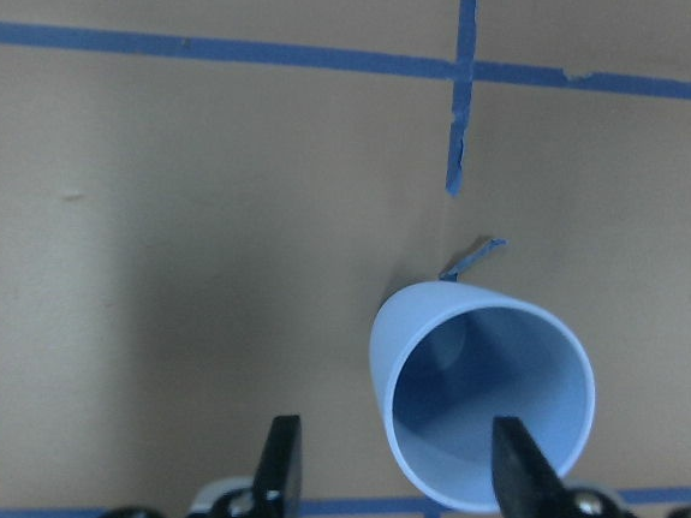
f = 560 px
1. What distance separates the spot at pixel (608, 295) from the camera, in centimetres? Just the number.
33.2
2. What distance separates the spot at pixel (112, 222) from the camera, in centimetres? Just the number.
29.7
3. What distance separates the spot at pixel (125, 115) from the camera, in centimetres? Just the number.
28.9
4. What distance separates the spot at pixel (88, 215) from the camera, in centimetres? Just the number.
29.5
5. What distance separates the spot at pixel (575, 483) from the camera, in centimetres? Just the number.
34.1
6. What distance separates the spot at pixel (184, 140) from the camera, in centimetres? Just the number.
29.4
